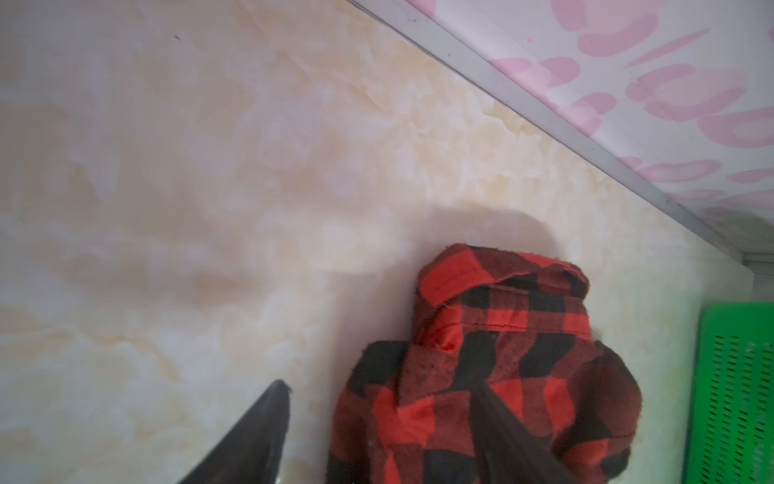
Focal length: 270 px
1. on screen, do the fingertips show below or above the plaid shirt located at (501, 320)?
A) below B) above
A
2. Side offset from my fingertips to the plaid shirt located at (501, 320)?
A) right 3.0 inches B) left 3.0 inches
A
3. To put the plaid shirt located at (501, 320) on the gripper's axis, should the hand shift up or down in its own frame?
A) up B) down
B
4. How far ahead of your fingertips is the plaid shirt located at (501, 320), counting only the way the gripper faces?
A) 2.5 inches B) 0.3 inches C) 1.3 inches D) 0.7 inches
A
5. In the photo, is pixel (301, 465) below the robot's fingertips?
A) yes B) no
A
